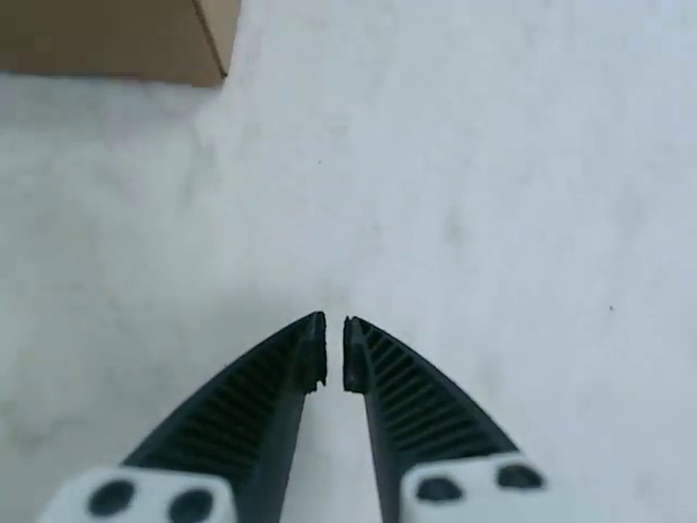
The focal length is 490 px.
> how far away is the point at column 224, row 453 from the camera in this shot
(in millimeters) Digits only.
85
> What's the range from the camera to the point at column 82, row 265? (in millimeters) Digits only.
152
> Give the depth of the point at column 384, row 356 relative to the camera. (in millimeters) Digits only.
113
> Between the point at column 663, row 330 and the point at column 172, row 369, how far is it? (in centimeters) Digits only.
14.9
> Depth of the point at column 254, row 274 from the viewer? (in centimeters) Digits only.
15.4
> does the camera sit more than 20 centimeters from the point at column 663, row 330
no
